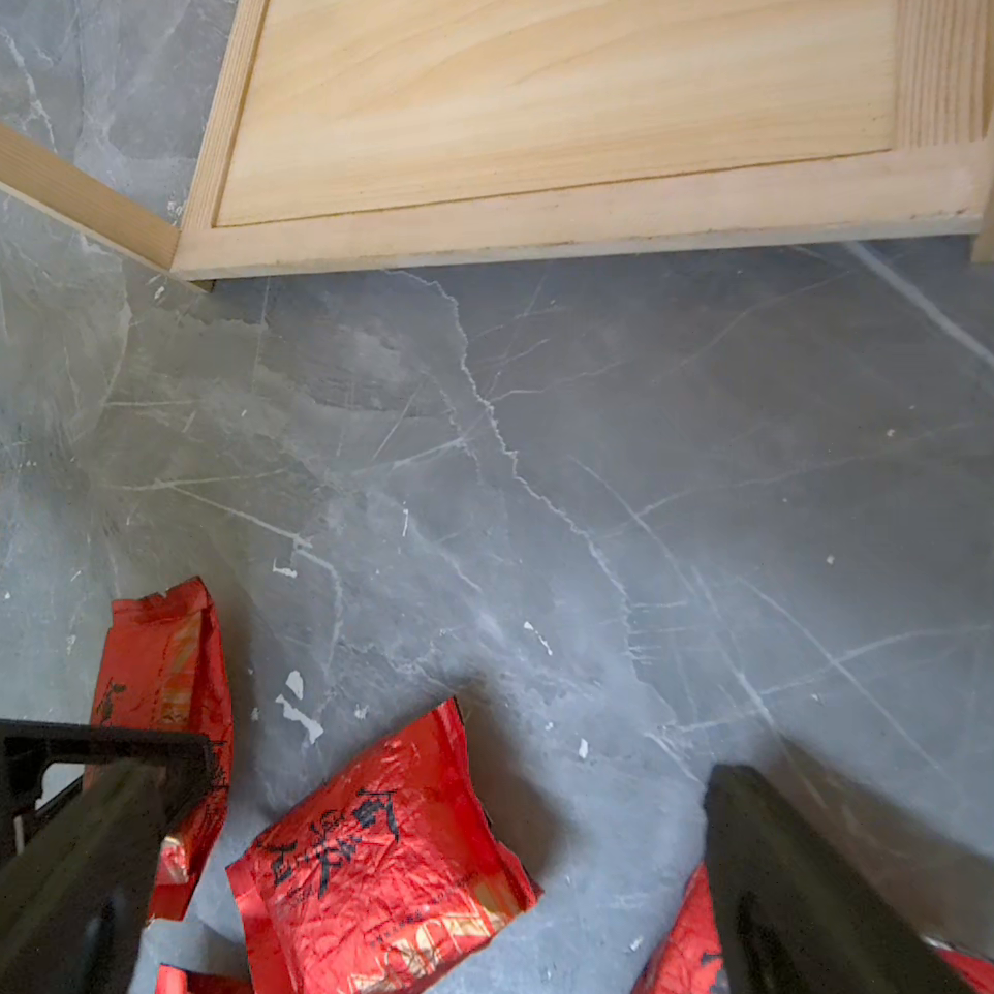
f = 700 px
State whether the red tea bag at [682, 984] appears left or right of the gripper.
Answer:
Right, I think.
How much up-down offset separates the red tea bag at [682, 984] from the TCP's approach line in the tool frame?
Answer:
Move 9.4 centimetres down.
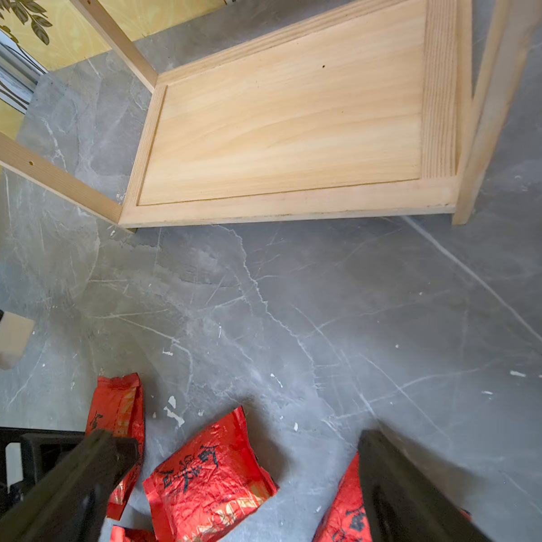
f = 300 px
State whether the red tea bag at [343, 524] appears left or right of the gripper.
Answer:
Right, I think.
How much up-down offset separates the red tea bag at [343, 524] from the TCP's approach line in the tool frame?
Answer:
Move 10.0 centimetres down.
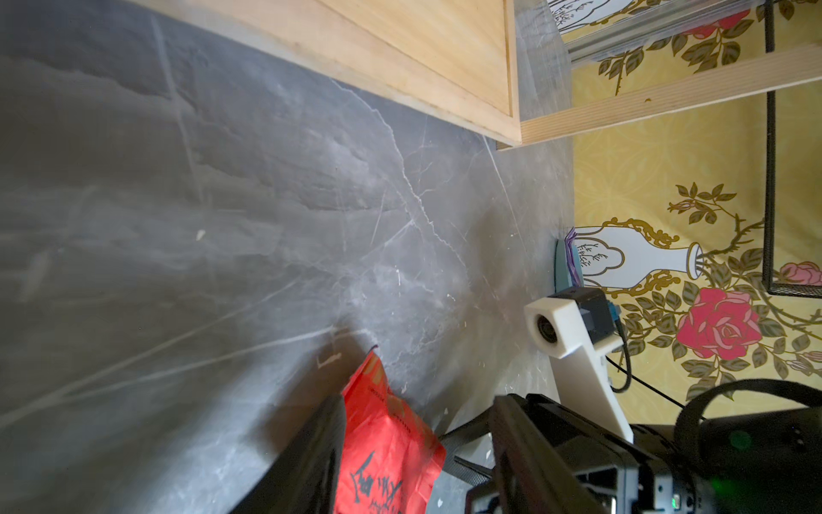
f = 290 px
State whether the red bag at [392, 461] appears left or right of the gripper.
Answer:
Left, I think.
How much up-down offset separates the red bag from the TCP's approach line in the tool frame?
Answer:
Move 6.3 centimetres down.
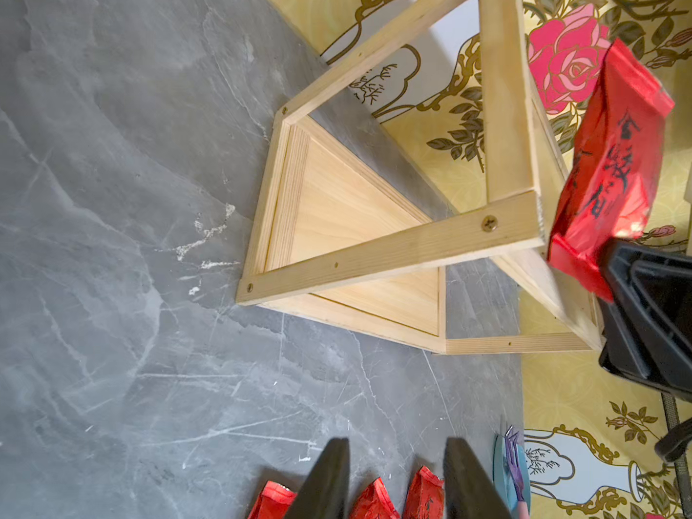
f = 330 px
State whether the red tea bag at [274, 500] appears left or right of the gripper.
Answer:
Left, I think.
How much up-down offset separates the red tea bag at [274, 500] from the TCP's approach line in the tool frame?
Answer:
Move 17.2 centimetres down.
